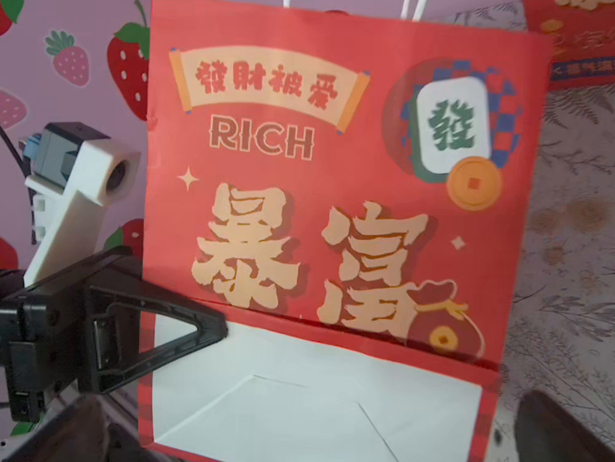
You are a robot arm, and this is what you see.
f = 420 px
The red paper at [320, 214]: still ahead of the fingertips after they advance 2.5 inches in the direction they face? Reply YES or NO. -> YES
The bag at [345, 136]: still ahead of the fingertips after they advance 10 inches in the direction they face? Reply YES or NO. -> NO
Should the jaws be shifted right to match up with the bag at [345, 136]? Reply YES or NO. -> YES
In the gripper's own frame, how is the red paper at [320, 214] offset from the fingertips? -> right 0.2 inches, then down 1.1 inches, then forward 5.2 inches
